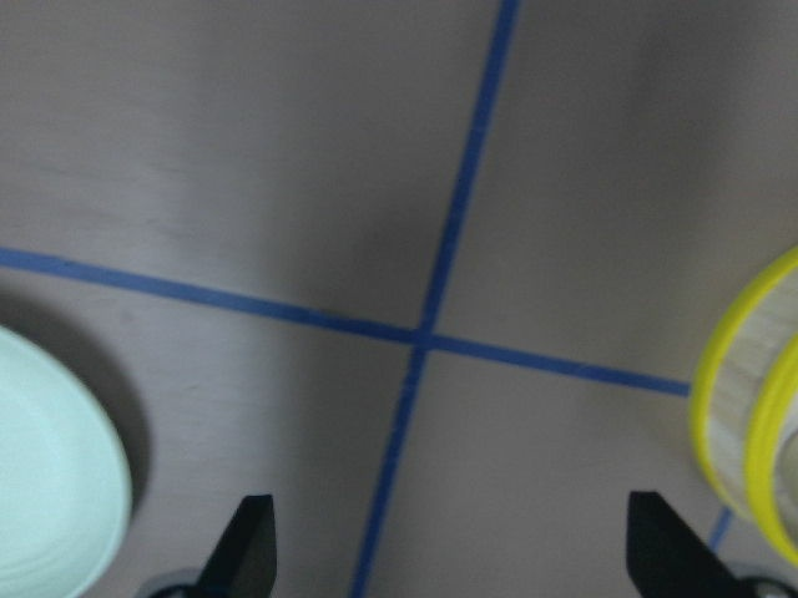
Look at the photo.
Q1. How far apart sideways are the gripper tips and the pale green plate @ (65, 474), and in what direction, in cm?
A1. Left: 21.9 centimeters

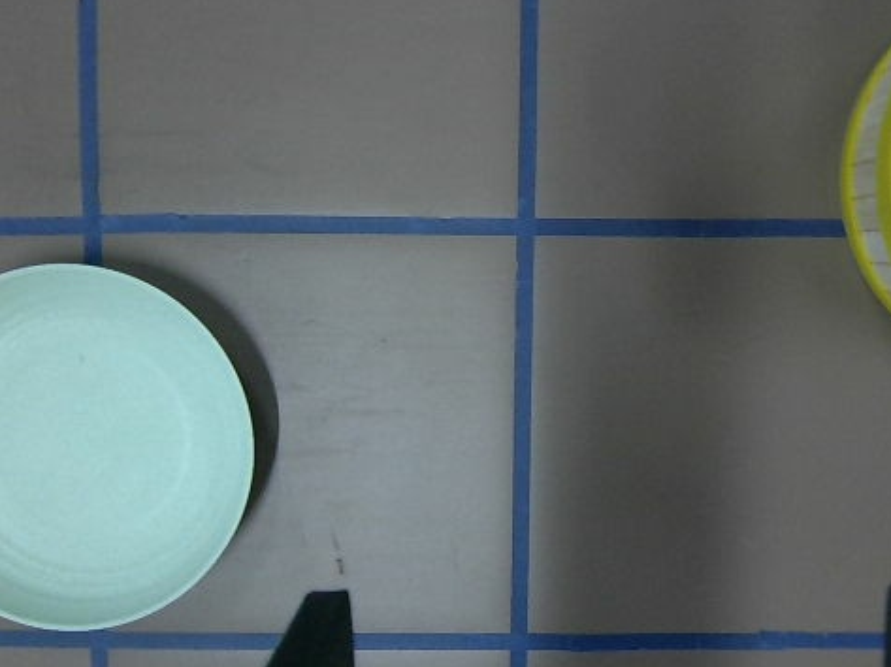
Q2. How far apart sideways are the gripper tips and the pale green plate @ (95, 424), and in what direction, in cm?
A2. Left: 26.6 centimeters

